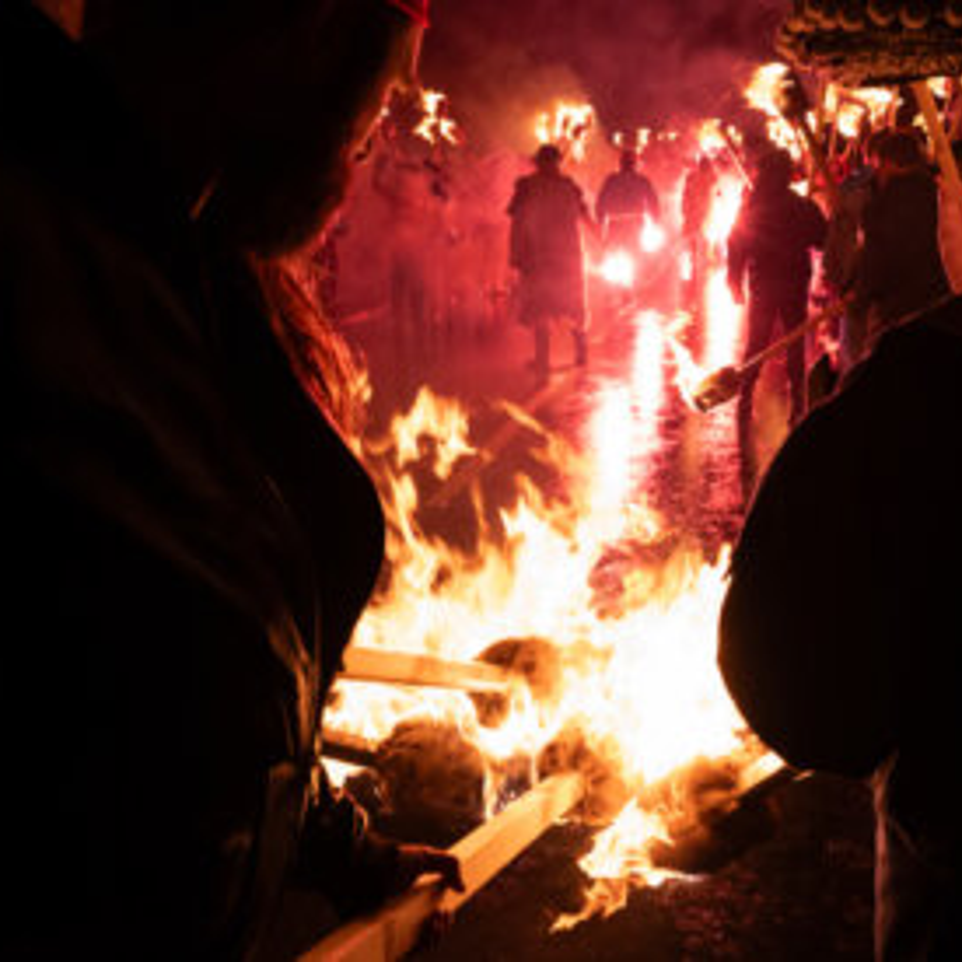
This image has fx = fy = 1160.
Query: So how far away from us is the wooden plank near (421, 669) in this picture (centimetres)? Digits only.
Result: 299
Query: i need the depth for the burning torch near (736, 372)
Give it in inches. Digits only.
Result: 159
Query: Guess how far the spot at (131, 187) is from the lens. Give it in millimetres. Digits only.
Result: 1594
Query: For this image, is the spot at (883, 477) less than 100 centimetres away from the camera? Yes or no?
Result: No
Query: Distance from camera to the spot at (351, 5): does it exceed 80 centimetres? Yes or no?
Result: Yes
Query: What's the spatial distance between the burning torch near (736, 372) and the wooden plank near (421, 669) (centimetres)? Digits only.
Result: 163
